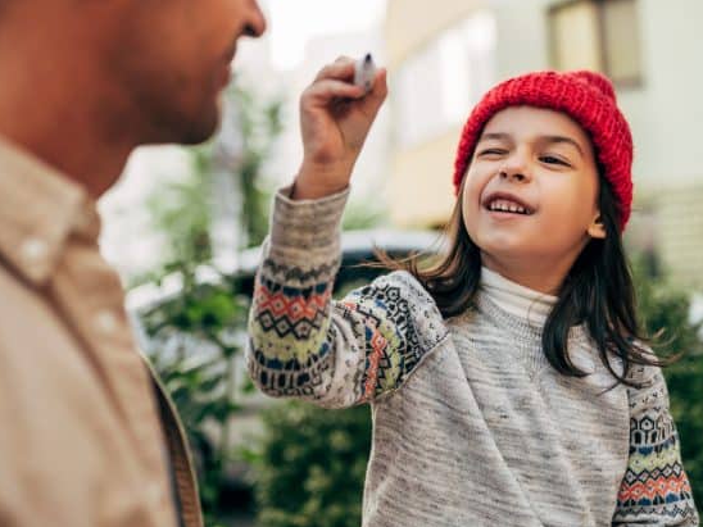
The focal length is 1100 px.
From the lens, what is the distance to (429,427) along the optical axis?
7.09 feet

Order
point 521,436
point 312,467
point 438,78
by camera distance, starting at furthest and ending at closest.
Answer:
point 438,78, point 312,467, point 521,436

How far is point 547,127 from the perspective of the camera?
237 cm

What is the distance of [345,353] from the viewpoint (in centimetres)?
192

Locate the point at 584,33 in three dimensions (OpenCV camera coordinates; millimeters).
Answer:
(3315, -3271, 15714)

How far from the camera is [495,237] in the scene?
7.42ft

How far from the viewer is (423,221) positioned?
20.6 meters

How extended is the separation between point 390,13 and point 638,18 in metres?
7.74

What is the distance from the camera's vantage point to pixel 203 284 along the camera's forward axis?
395 cm

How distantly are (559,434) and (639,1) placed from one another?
13712mm

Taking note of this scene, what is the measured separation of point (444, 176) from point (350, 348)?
17.0 meters

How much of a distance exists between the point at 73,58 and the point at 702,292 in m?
6.81

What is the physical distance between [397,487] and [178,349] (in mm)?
1907

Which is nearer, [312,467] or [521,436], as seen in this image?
[521,436]

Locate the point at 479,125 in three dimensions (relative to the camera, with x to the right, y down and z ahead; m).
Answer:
(0.29, -0.31, 2.49)

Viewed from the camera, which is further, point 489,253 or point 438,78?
point 438,78

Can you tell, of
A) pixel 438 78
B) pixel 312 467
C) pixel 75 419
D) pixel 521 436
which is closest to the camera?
pixel 75 419

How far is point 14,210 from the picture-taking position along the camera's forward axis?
1.06 m

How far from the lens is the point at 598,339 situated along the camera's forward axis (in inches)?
94.0

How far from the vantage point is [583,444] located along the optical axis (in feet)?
7.33

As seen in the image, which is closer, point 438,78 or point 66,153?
point 66,153

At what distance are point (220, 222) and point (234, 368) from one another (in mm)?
6290

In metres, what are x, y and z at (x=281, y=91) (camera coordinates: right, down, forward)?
(-1.42, -3.50, 22.32)
